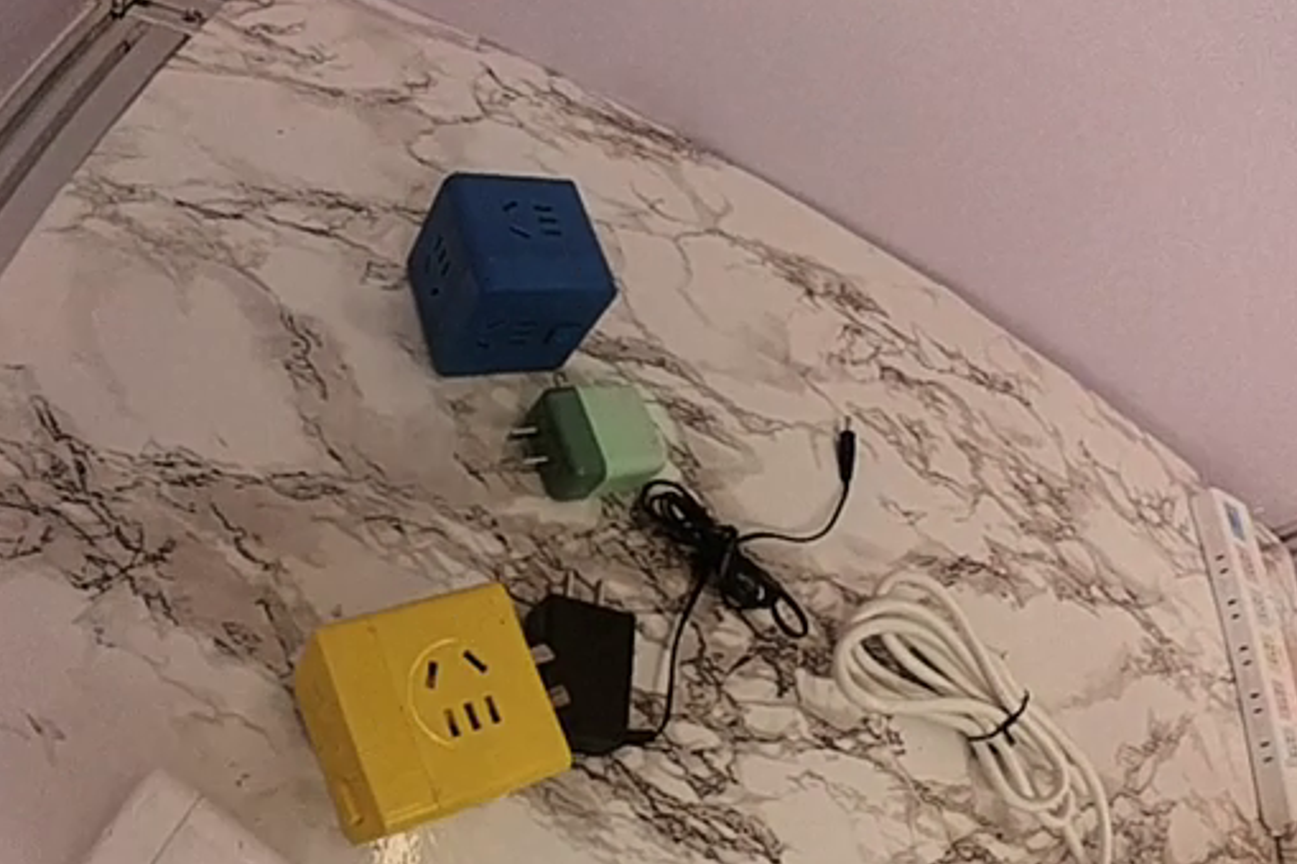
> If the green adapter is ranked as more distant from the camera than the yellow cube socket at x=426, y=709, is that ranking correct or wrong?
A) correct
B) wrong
A)
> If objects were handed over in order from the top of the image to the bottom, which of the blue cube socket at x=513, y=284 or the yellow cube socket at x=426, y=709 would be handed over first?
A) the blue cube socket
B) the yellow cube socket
A)
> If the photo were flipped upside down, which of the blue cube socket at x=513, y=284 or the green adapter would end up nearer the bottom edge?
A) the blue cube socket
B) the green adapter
A)
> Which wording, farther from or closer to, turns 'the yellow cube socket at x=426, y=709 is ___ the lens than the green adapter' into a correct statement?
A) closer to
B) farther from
A)
